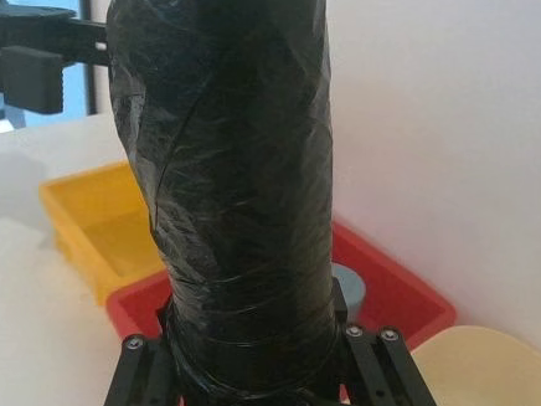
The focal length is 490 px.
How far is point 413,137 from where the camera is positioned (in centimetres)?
43.7

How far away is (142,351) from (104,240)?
0.412 metres

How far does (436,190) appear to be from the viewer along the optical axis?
43.6 cm

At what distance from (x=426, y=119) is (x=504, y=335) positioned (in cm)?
18.3

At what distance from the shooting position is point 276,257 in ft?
0.361

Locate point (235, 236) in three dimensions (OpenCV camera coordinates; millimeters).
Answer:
(-8, 7, 104)

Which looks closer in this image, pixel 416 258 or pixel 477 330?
pixel 477 330

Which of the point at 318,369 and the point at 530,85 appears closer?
the point at 318,369

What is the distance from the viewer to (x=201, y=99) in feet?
0.284

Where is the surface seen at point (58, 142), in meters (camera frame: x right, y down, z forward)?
(-0.304, -0.088, 0.681)

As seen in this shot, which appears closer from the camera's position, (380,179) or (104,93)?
(380,179)

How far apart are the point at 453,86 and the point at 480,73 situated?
24mm

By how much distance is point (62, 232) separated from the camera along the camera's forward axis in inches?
17.19

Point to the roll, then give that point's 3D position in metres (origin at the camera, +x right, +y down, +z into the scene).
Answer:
[237, 193], at (-0.007, -0.002, 0.099)

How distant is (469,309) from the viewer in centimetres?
44.3

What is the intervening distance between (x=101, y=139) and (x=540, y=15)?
0.565m

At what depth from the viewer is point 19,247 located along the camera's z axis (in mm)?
498

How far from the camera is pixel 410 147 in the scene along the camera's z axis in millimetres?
444
